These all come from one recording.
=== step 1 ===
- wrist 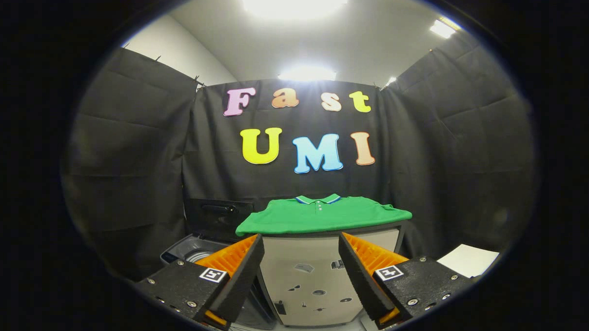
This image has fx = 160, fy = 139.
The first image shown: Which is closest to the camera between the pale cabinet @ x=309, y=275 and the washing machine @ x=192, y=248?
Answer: Should be the pale cabinet.
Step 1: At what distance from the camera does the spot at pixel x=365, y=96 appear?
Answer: Depth: 124.7 centimetres.
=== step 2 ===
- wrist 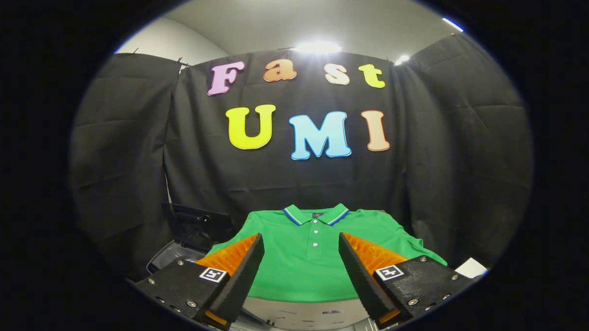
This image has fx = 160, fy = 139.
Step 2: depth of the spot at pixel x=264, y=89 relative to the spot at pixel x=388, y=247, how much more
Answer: That's about 73.7 centimetres.
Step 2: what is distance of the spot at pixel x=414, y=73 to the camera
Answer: Estimated at 65.0 centimetres.
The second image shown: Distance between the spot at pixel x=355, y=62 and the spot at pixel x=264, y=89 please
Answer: They're about 73.3 centimetres apart.
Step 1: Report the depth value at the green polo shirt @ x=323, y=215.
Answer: 38.8 centimetres.
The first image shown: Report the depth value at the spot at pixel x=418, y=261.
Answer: The depth is 5.8 centimetres.
